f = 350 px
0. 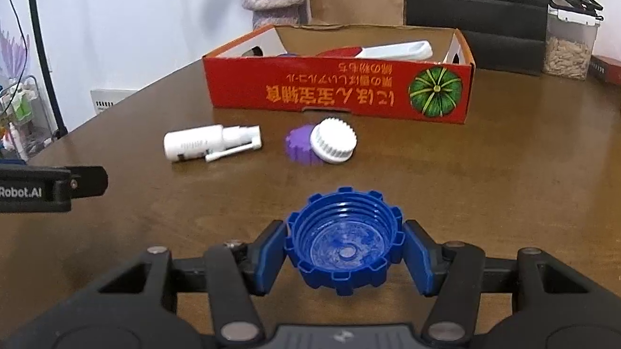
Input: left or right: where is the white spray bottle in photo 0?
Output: left
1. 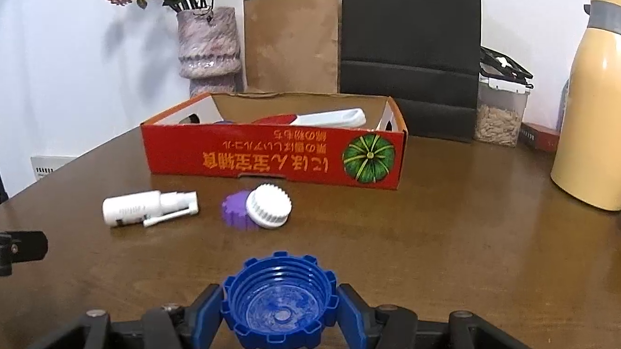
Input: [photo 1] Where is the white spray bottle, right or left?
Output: left
